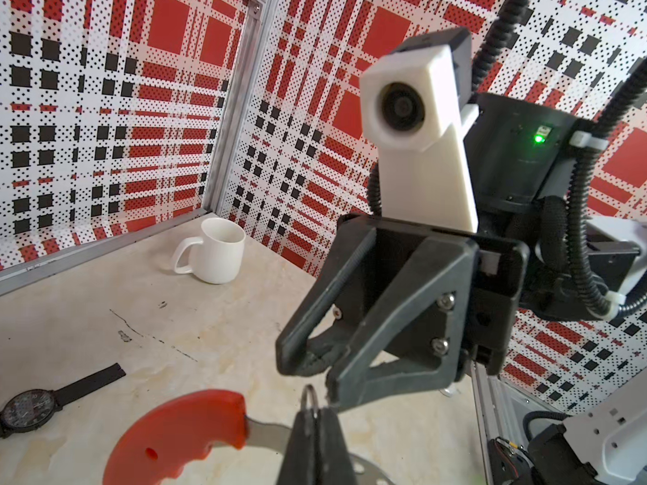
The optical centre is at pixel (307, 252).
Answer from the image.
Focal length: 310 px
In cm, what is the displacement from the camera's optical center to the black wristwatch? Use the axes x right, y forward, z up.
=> (-28.8, 31.4, -14.7)
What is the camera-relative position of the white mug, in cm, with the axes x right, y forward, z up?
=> (-17.9, 53.9, -1.0)
